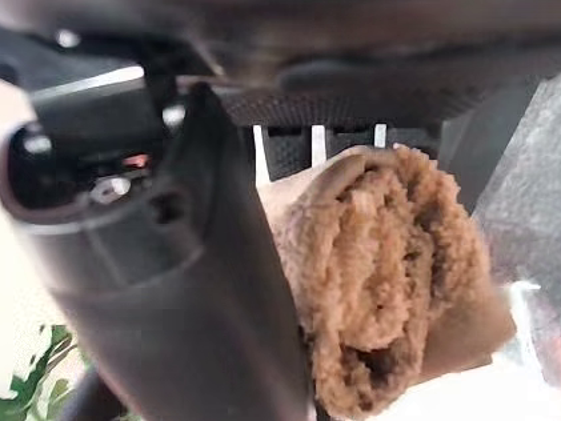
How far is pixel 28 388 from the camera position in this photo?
1.183m

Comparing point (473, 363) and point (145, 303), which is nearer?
point (145, 303)

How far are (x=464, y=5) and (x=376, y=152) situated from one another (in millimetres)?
50

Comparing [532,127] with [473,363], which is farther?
[532,127]

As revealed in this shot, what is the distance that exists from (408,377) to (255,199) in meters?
0.057

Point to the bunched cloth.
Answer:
(385, 284)

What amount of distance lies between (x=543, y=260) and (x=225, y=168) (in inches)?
25.96

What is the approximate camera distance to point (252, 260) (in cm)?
6.9

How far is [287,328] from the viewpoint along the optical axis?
80 mm

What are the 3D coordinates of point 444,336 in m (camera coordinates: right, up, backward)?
(0.042, -0.032, -0.098)

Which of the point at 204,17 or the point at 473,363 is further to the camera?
the point at 473,363

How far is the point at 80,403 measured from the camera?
0.175 m

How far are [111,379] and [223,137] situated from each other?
0.048 m

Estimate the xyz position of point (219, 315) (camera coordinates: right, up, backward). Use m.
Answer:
(-0.010, -0.017, -0.067)

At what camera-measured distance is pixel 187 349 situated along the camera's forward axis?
0.069 metres

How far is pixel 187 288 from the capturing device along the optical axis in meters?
0.063

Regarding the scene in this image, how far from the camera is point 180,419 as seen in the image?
0.252ft

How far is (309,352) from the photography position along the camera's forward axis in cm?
8.9
